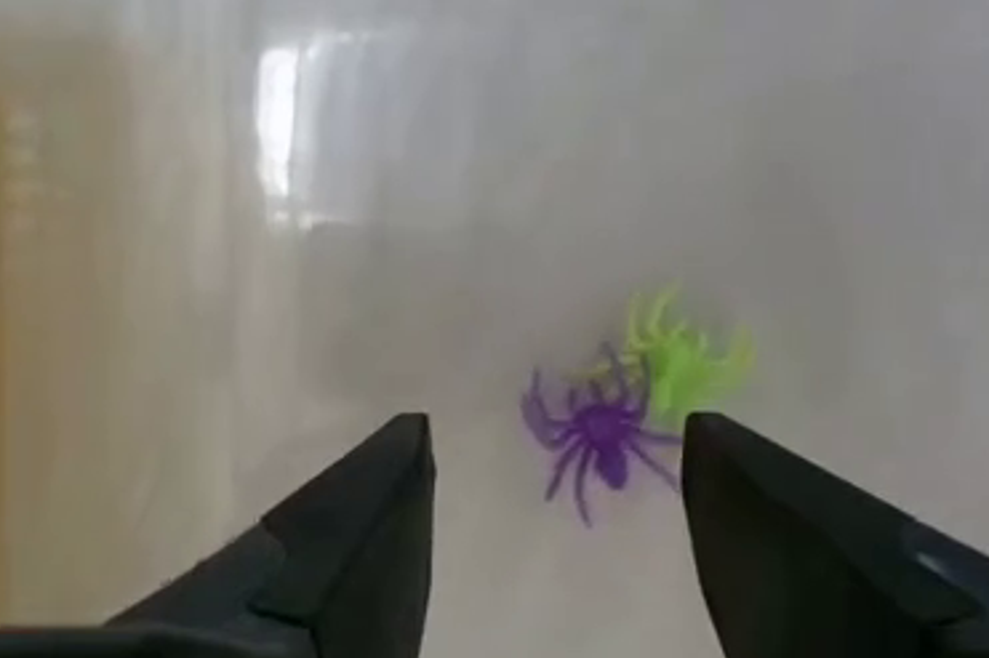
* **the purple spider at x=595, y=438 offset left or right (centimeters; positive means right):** +1.1
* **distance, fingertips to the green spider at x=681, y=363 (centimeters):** 5.0
